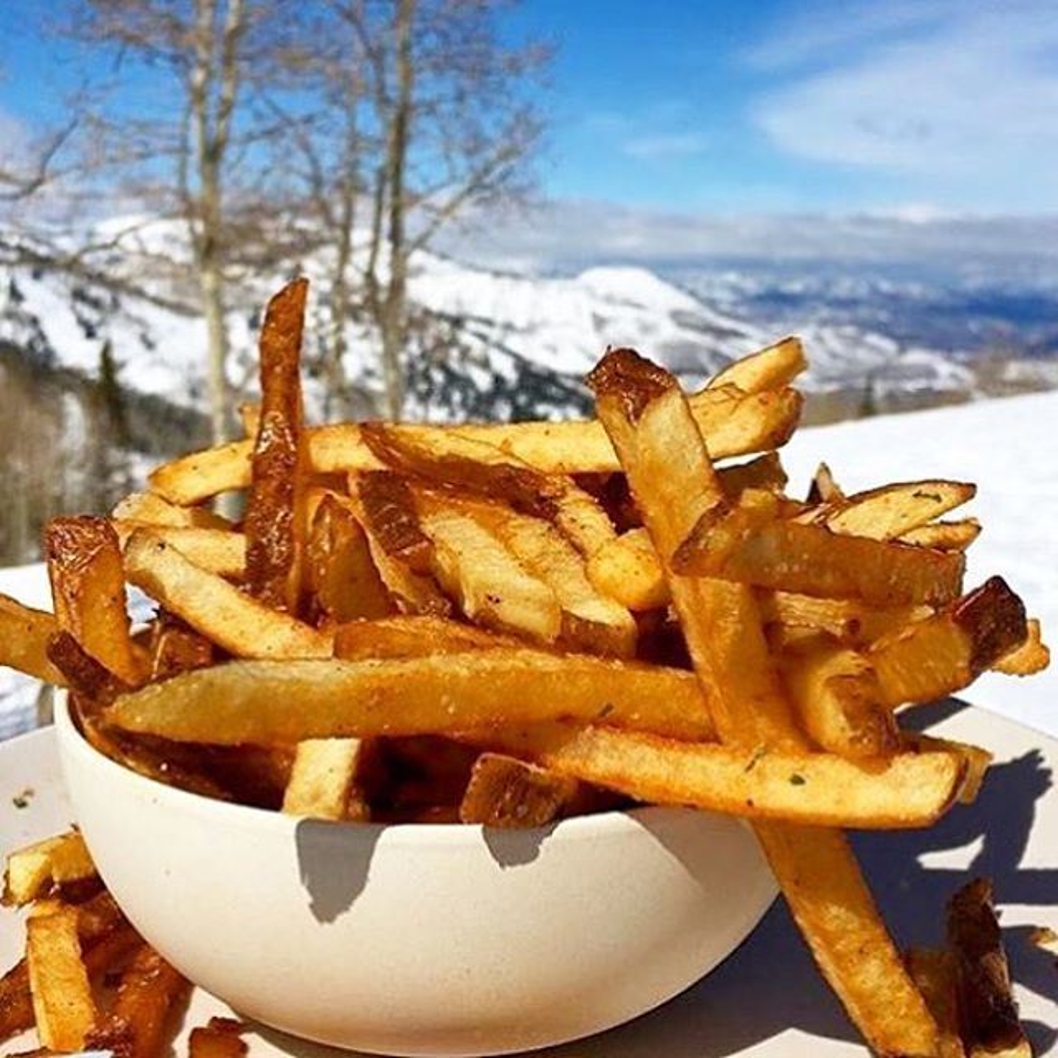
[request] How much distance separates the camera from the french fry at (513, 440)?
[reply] 39.2 cm
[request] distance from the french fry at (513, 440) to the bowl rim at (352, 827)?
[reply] 9.2 cm
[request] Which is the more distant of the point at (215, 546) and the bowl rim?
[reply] the point at (215, 546)
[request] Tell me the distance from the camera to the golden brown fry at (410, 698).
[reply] 31.2 cm
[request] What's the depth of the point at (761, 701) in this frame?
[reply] 32.1 cm
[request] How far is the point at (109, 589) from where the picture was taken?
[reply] 35.1 cm
